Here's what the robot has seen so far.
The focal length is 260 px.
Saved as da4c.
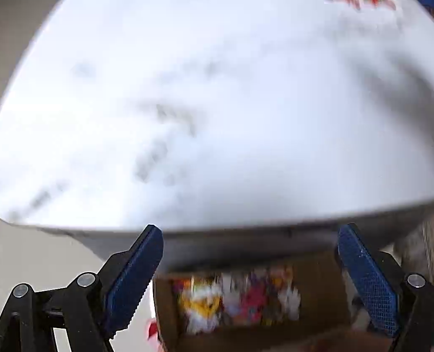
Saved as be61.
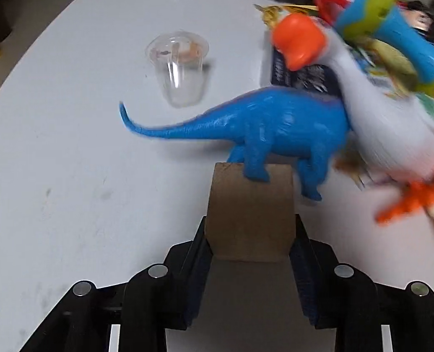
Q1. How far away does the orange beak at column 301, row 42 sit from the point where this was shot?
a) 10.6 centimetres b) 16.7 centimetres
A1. a

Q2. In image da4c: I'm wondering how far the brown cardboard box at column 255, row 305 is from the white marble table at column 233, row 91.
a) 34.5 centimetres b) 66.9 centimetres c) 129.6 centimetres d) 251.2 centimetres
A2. b

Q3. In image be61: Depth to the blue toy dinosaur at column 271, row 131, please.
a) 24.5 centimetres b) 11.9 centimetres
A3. b

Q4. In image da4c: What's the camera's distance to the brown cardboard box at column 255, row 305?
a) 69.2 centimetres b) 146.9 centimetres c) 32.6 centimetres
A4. a

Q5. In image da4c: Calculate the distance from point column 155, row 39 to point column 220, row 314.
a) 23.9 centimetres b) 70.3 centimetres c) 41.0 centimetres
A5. b

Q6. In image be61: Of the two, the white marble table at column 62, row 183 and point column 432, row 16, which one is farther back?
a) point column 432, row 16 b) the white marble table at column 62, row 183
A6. a

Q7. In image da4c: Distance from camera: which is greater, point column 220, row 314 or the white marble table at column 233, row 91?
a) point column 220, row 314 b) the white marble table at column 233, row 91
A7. a

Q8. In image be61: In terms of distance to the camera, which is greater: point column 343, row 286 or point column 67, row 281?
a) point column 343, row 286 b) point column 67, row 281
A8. b

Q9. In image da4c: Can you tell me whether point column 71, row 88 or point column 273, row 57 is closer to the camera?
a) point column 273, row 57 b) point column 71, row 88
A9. b

